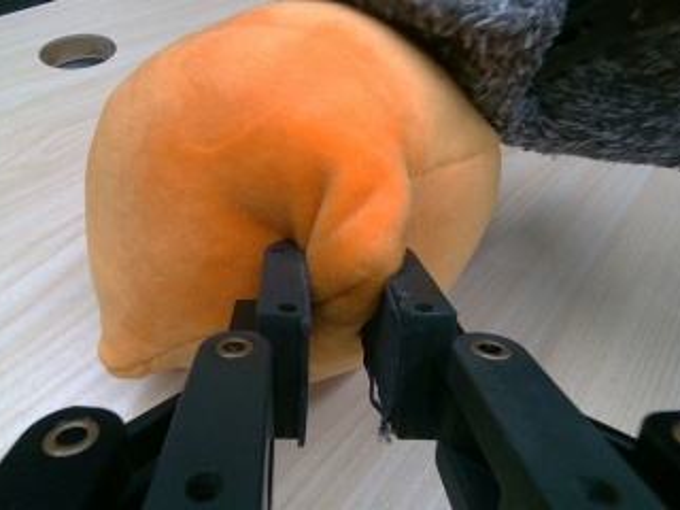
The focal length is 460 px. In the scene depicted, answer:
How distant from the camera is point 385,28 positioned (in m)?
0.10

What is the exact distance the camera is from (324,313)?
0.09 meters

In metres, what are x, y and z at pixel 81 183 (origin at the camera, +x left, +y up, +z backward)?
(0.127, 0.035, -0.215)

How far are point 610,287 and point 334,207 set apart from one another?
182 millimetres

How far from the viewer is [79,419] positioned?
0.178 feet

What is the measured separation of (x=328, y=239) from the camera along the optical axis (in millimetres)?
85

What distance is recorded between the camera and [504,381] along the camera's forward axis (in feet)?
0.21

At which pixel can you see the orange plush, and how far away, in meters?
[270,137], 0.084 meters

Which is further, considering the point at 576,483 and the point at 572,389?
the point at 572,389

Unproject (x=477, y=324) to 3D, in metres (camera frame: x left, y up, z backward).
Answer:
(-0.056, -0.028, -0.196)

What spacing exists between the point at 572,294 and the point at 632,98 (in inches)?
3.93

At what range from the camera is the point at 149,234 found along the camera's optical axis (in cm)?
9.6

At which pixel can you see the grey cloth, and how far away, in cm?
(589, 73), 13.3 cm

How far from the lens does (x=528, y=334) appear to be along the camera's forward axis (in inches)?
7.68

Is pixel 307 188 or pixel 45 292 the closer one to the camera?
pixel 307 188

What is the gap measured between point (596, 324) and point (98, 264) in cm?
19.3

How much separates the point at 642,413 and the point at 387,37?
0.17m

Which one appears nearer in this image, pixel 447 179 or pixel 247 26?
pixel 247 26

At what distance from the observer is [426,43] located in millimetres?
100
